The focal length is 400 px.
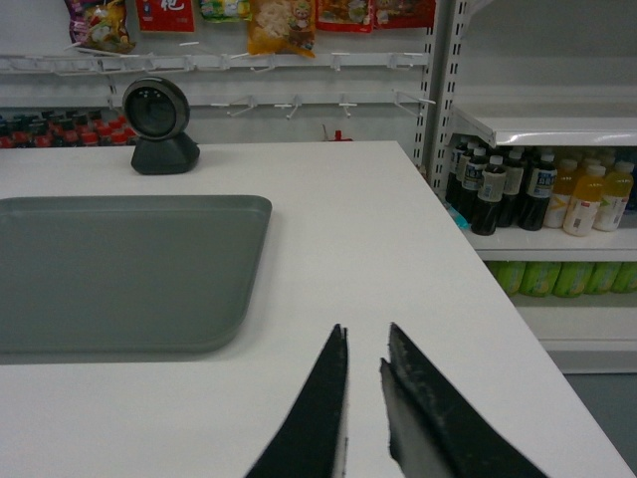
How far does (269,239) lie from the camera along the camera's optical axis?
439mm

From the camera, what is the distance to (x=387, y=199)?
1.754ft

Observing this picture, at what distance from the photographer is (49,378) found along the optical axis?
27.3 cm

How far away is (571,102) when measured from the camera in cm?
117.0

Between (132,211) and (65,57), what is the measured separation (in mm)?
890

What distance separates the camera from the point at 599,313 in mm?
1195

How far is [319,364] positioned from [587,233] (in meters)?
1.22

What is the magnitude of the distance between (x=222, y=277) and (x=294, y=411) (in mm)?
315

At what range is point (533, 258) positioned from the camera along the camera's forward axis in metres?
1.02

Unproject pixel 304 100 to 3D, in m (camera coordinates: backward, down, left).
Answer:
(-1.151, -0.419, 0.061)

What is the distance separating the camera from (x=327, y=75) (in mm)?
1128

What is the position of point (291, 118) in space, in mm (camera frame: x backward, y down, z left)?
(-1189, -379, 101)

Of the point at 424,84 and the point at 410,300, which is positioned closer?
the point at 410,300

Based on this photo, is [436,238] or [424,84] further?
[424,84]

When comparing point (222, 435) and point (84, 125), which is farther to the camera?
point (84, 125)

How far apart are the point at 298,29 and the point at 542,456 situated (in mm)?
1063

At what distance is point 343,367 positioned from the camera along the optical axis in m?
0.08
